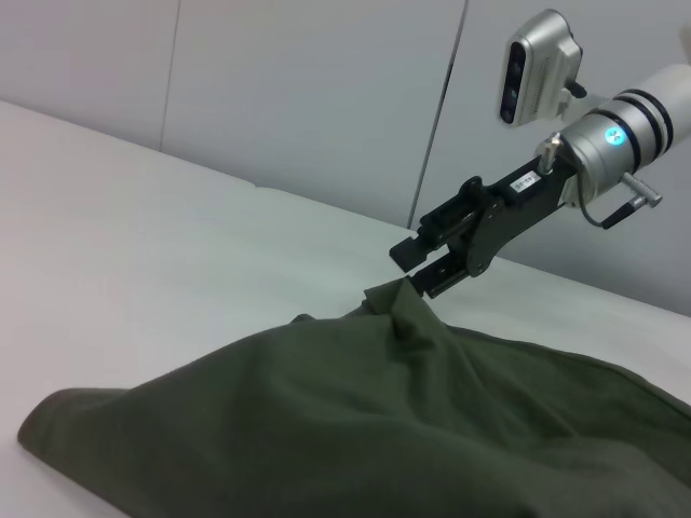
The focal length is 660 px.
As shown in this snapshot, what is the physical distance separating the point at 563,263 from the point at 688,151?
0.182 metres

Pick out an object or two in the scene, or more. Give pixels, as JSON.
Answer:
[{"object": "shirt", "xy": [378, 422]}]

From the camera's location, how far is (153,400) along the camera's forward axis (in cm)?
29.8

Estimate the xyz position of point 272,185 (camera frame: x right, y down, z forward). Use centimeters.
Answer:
(-9.2, -11.0, 92.1)

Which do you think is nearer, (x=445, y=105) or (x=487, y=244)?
(x=487, y=244)

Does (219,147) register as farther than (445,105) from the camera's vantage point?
Yes

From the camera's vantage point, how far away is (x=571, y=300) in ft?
2.225

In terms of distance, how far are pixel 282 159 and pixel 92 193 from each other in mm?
308

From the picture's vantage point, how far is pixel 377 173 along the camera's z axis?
0.864m

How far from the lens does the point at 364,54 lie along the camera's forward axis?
0.837 meters

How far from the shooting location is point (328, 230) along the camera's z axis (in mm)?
726

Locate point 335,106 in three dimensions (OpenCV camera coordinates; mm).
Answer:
(-4, -207, 865)

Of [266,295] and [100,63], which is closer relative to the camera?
[266,295]

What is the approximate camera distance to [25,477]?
0.259m

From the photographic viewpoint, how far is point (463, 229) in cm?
48.1

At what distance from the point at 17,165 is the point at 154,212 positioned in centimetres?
17.7

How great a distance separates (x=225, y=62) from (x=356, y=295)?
1.652ft

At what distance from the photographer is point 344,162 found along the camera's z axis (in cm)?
87.7
